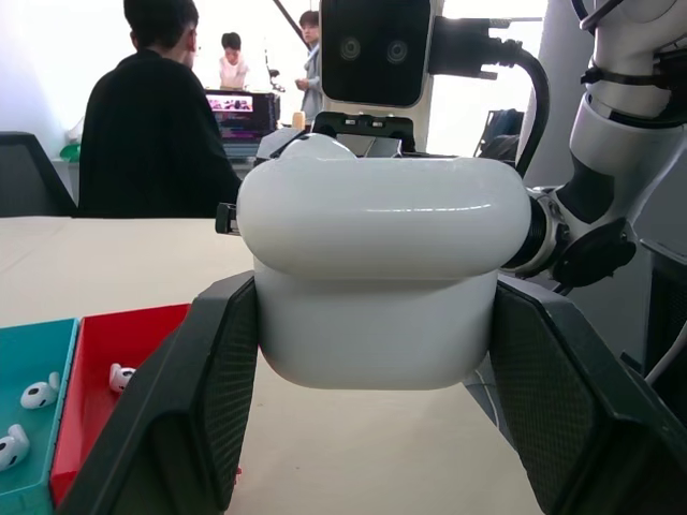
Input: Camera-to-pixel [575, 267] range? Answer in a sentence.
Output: The depth is 0.333 meters.
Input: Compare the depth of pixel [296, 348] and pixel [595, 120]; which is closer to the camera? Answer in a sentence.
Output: Pixel [296, 348] is closer.
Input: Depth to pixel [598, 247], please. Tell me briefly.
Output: About 0.321 meters.
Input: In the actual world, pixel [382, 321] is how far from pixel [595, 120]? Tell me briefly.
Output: Best guess: 0.281 meters.
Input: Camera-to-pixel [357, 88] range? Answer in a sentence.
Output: Pixel [357, 88] sits about 0.170 meters away.
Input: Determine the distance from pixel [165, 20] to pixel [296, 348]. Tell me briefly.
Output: About 1.122 meters apart.
